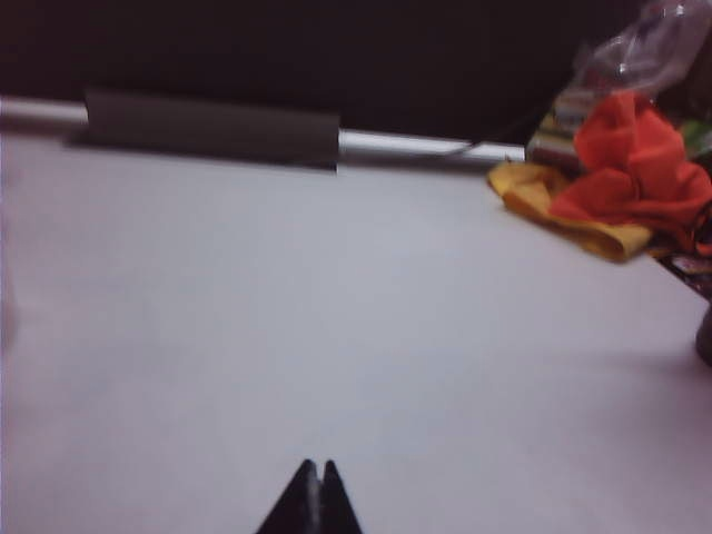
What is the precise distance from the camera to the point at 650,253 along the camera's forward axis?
1.772 feet

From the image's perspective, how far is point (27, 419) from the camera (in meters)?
0.28

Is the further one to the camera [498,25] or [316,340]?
[498,25]

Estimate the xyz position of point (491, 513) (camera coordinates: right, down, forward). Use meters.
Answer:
(0.064, 0.124, 0.254)

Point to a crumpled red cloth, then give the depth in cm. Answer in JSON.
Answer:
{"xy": [628, 166], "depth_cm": 56.0}

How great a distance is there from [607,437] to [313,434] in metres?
0.18

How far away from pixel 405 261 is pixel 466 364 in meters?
0.15

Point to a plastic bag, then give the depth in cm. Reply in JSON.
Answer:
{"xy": [623, 68], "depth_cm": 62.3}

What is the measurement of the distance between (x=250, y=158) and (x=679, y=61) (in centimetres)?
54.8

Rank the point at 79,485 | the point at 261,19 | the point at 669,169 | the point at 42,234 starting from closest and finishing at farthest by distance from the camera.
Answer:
1. the point at 79,485
2. the point at 42,234
3. the point at 669,169
4. the point at 261,19

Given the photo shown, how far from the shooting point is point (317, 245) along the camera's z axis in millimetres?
490

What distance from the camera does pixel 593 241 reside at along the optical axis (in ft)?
1.79

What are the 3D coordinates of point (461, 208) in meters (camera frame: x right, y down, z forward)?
(0.119, -0.068, 0.607)

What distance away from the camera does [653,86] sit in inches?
24.10

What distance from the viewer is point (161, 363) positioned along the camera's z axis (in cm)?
32.8

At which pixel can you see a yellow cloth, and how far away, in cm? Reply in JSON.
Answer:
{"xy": [535, 194], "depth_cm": 61.1}

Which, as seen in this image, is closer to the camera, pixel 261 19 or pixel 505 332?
pixel 505 332

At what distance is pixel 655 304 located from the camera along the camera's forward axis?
447 mm

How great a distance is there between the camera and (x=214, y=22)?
0.67 m

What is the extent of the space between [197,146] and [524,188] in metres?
0.45
